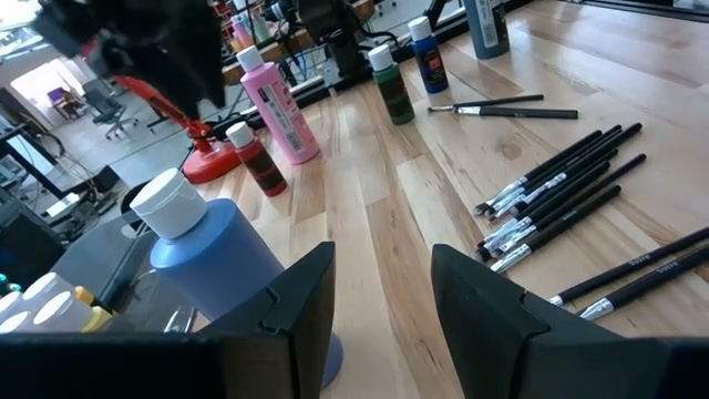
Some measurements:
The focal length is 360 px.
So how far away from us is the surface at (x=433, y=88) in this picture? I need it in centimetres. Round it. Answer in JSON. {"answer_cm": 52}
how far between the surface at (x=85, y=192) and the surface at (x=306, y=155)
I need it in centimetres. Round it. Answer in JSON. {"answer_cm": 443}
How far is the surface at (x=85, y=192) from where the picture was taken? I need it in centimetres. Round it. Answer in JSON. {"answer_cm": 388}
